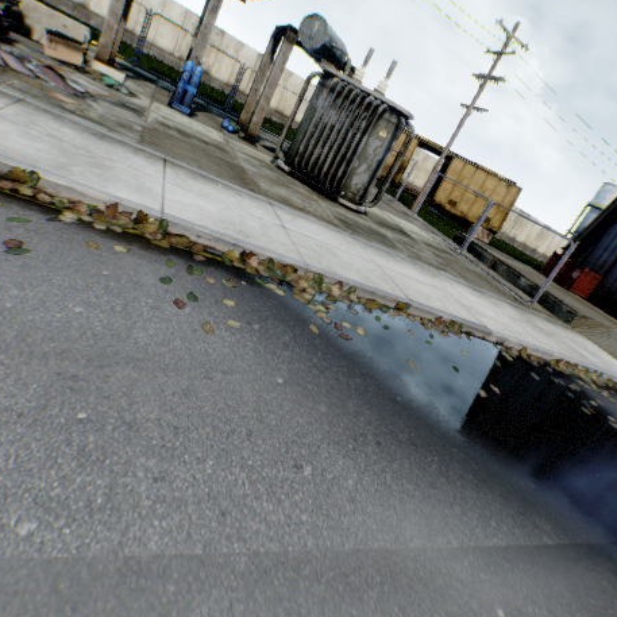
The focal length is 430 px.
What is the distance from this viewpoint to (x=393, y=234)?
1190 centimetres

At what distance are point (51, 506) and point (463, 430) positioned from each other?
3.49 metres

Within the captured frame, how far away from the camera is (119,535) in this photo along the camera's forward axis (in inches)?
79.4

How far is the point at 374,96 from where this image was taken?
10.9m

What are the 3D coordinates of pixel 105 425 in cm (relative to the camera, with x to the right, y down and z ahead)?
(-108, 63, 249)

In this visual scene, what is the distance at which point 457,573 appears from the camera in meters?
2.62

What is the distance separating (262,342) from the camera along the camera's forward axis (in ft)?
13.1

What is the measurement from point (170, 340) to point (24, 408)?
1.14 m

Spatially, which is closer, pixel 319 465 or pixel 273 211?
pixel 319 465

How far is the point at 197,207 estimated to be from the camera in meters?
5.86

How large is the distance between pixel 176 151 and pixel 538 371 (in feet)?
25.1

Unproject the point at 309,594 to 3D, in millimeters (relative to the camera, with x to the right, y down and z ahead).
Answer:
(16, 1370, 2130)

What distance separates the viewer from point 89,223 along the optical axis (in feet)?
14.8

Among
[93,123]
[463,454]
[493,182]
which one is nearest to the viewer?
[463,454]

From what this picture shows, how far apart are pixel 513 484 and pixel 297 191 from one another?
27.8ft

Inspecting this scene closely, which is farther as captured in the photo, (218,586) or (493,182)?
(493,182)

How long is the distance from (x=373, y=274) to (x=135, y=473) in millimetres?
5294

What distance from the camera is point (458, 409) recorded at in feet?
15.0

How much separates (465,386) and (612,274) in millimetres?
17045

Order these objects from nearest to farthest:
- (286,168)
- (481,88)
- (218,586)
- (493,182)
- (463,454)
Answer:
(218,586) → (463,454) → (286,168) → (481,88) → (493,182)

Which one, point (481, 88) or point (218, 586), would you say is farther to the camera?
point (481, 88)

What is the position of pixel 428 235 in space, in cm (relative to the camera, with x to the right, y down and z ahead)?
(453, -275, 1570)

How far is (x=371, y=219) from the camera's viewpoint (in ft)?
40.8
